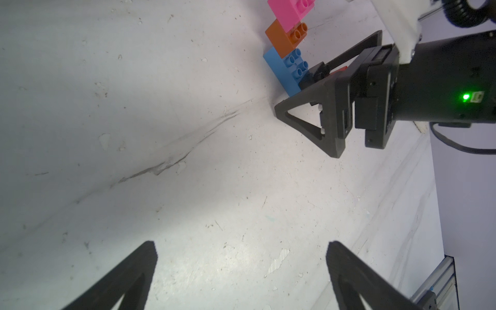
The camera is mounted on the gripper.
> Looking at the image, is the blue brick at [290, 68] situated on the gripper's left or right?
right
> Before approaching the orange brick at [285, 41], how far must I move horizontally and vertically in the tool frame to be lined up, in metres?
right: 0.042, up: 0.103
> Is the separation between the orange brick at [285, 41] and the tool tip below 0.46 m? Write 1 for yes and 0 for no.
1
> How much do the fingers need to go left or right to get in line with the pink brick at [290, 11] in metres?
right: 0.040
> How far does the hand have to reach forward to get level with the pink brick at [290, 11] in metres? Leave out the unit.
0.128
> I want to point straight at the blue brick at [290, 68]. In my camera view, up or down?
up
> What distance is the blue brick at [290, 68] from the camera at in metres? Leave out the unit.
0.198
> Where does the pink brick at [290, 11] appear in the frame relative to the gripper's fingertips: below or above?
above
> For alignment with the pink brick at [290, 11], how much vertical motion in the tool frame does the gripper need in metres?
up: 0.123
